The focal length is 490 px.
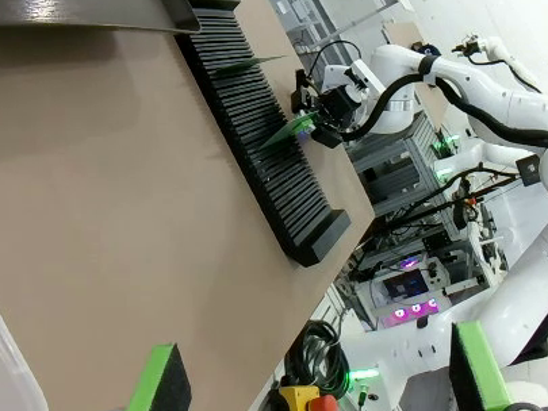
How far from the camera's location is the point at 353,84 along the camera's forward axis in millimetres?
846

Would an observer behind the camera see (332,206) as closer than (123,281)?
No

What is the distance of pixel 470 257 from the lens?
2.360 metres

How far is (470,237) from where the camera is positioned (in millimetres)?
2276

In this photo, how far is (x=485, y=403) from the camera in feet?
0.335

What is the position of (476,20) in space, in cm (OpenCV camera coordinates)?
(129.3, -119.5, 281.8)

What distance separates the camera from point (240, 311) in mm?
611

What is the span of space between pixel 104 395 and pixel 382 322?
237.8 centimetres

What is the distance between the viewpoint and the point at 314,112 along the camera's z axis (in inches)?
33.29

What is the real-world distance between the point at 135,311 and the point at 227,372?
14.3 centimetres

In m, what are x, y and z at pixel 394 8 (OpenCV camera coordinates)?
(0.715, -1.190, 2.736)

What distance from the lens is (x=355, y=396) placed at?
941 mm

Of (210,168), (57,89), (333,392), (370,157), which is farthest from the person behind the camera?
(370,157)

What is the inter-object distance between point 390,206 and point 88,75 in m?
2.056

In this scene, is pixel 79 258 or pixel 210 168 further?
pixel 210 168

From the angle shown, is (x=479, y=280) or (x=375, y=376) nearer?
(x=375, y=376)

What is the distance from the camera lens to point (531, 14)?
2663 millimetres

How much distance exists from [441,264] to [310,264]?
1.973 meters

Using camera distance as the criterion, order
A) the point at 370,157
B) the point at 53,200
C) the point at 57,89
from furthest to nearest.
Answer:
the point at 370,157 > the point at 57,89 > the point at 53,200

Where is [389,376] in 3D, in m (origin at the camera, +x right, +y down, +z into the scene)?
(0.227, 0.343, 0.922)

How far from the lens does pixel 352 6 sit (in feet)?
9.241

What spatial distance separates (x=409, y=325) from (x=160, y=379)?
859mm

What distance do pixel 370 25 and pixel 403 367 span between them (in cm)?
240.1
